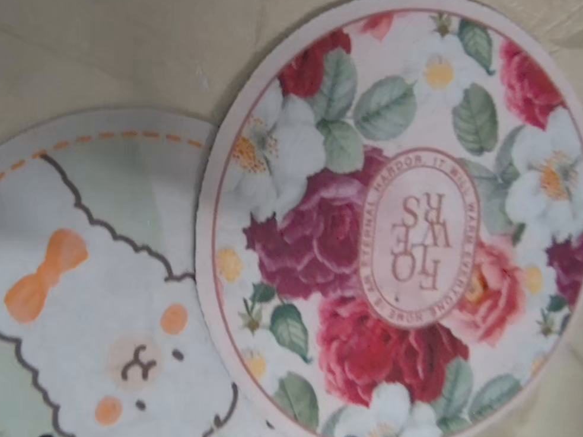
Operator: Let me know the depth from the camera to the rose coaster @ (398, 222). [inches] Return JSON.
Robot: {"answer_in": 6.6}
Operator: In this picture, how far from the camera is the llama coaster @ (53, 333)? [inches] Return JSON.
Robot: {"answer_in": 5.0}
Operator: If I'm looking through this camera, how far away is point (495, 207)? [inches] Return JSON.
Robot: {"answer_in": 7.2}
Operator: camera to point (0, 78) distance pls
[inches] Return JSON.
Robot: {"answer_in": 4.7}
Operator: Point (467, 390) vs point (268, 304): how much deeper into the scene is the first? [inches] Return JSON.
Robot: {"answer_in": 1.4}
